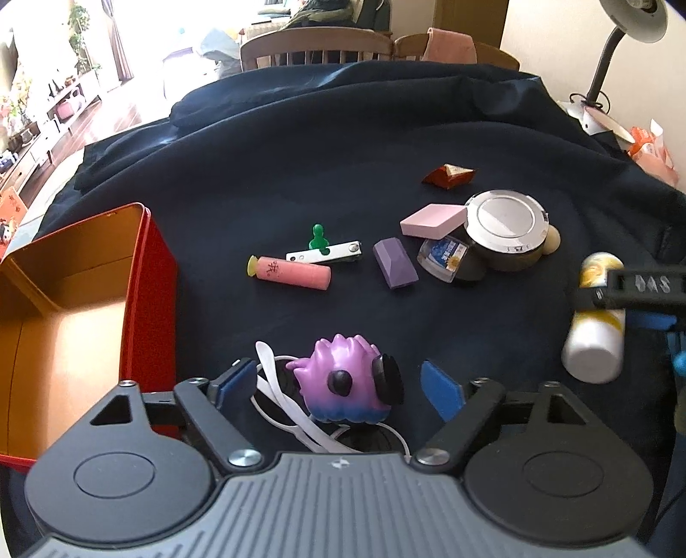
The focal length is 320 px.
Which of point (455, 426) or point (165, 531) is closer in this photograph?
point (165, 531)

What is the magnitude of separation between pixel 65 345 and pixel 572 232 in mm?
486

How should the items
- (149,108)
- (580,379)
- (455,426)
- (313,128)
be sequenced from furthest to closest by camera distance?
(149,108)
(313,128)
(580,379)
(455,426)

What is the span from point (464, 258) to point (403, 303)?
0.06m

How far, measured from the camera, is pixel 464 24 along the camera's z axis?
1.49 meters

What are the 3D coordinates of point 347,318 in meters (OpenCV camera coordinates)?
(0.005, 0.021, 0.215)

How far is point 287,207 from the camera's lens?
0.906 feet

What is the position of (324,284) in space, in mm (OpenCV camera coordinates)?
(-10, -2, 220)

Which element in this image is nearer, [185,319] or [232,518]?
[232,518]

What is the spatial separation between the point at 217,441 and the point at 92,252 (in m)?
0.24

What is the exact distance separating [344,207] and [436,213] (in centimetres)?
8.0

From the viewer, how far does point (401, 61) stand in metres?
0.36

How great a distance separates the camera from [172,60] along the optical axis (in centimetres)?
213.4

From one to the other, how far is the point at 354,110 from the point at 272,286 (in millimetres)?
223

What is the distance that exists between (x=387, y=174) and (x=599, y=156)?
288 millimetres

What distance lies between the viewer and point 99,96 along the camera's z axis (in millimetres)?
2573

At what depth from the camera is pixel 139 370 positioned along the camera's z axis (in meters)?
0.14

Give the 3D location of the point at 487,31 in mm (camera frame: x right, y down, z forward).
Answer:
(1035, -1792, 1537)

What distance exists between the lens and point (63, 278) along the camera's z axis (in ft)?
0.73

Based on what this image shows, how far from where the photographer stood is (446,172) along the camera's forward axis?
0.28 metres

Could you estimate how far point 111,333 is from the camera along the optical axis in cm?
20.2

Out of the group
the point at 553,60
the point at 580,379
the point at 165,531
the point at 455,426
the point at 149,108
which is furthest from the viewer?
the point at 149,108

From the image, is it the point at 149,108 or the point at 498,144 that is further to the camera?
the point at 149,108
